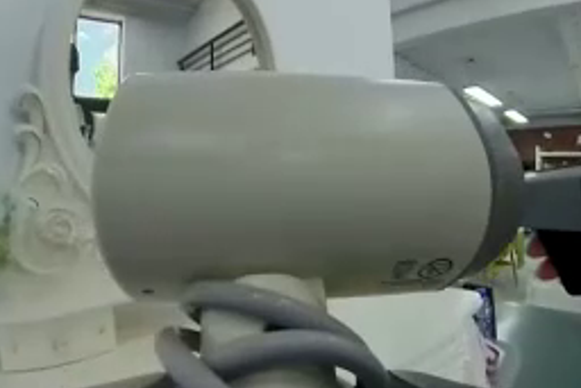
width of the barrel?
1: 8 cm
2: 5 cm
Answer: 2
